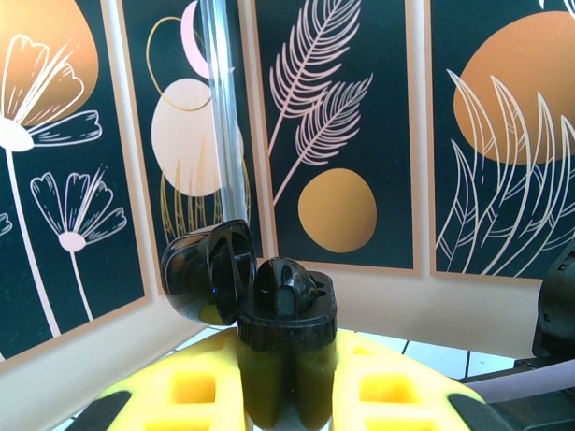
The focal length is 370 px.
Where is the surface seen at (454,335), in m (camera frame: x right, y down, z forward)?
(0.319, 0.228, 0.703)

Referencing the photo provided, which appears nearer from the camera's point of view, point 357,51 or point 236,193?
point 357,51

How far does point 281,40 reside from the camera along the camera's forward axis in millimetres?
770

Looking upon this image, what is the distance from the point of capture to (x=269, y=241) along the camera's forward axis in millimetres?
881

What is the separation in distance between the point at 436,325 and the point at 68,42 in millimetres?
804

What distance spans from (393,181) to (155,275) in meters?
0.487

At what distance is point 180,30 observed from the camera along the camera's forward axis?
75.8cm

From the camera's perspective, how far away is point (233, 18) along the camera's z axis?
81.4cm

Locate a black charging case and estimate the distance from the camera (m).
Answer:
[286,350], 0.070 m

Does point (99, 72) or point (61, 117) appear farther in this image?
point (99, 72)

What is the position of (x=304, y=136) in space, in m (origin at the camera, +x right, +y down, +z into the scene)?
(0.035, -0.169, 0.787)

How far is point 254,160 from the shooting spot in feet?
2.818

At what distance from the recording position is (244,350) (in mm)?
74

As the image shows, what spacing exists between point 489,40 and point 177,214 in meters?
0.640

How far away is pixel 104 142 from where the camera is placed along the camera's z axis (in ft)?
2.007

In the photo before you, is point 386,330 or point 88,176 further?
point 386,330

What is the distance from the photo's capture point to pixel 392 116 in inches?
27.25

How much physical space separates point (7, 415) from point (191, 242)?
0.602 metres
